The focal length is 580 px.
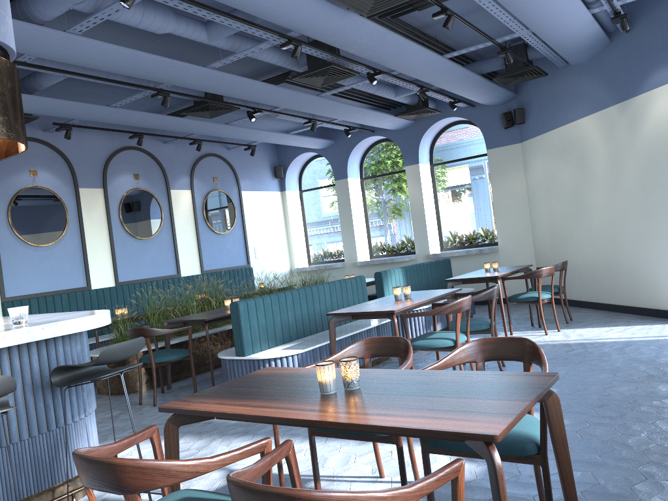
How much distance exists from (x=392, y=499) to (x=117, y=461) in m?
0.83

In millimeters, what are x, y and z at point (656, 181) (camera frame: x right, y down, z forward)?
(3786, -808, 6790)

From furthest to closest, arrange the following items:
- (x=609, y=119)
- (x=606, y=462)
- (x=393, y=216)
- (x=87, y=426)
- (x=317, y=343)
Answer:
(x=393, y=216) → (x=609, y=119) → (x=317, y=343) → (x=87, y=426) → (x=606, y=462)

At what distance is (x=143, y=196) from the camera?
9585 millimetres

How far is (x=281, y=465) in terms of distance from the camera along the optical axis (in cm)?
294

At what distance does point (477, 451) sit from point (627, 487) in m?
1.56

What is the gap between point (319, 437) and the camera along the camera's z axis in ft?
13.4

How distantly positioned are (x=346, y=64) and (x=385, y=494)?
6.26 metres

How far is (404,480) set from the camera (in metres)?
2.71

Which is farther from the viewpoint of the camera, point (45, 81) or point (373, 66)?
point (373, 66)

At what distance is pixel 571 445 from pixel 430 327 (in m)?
3.97

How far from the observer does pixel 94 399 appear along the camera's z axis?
12.4 feet

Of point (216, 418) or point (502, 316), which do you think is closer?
point (216, 418)

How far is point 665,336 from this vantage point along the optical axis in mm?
5949

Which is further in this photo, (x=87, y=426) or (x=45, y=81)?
(x=45, y=81)

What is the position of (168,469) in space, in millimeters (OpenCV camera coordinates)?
(-488, 646, 1708)

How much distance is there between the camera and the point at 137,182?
31.3 feet

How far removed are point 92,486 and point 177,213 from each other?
874 cm

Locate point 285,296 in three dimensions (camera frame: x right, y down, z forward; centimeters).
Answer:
(-48, 46, 572)

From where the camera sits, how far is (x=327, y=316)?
6.26 m

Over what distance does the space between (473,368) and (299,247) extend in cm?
817

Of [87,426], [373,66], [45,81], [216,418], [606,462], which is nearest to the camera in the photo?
[216,418]

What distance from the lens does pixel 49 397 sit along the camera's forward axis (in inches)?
133
